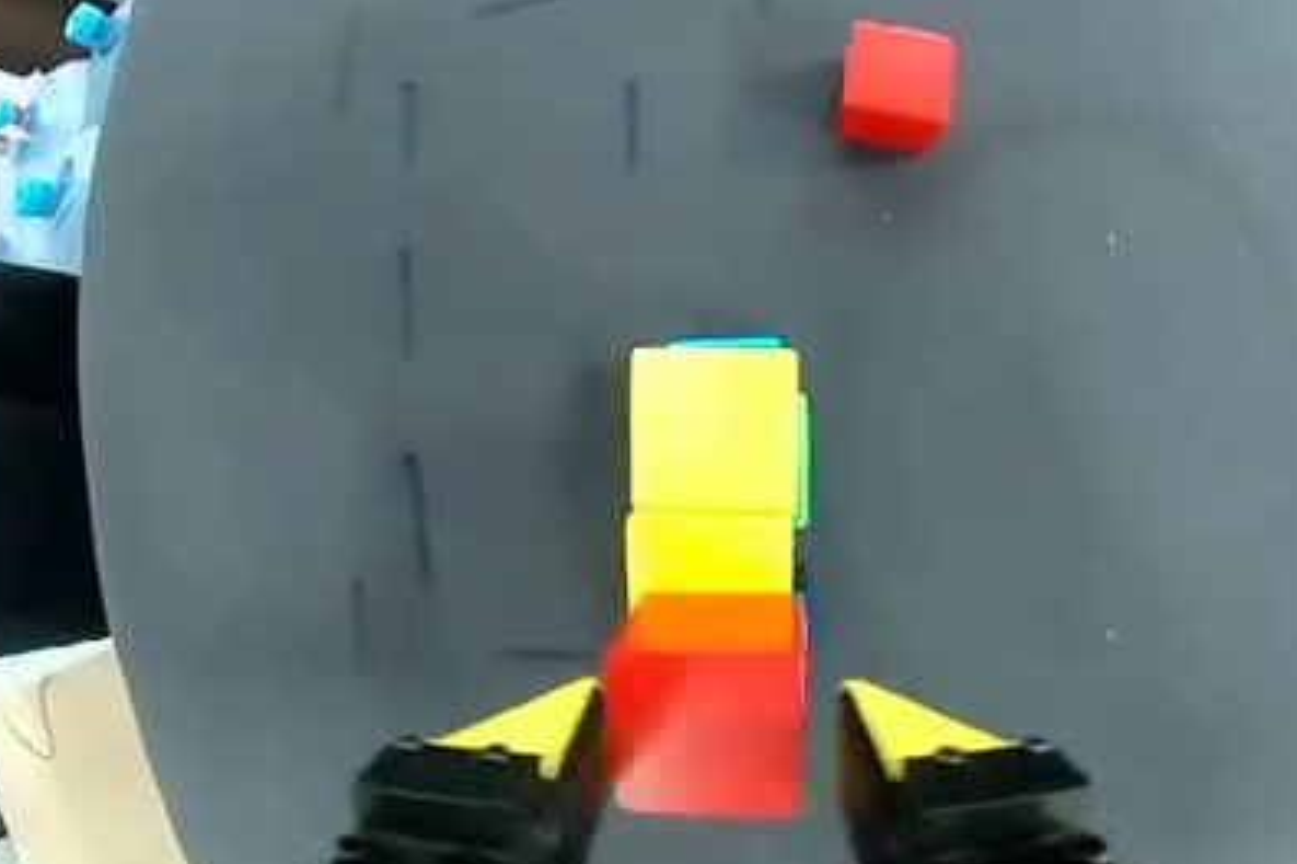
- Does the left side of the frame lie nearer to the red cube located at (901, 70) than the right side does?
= no
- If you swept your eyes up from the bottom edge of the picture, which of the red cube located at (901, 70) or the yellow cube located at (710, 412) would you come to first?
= the yellow cube
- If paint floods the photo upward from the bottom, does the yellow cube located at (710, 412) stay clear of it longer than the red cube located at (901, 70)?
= no
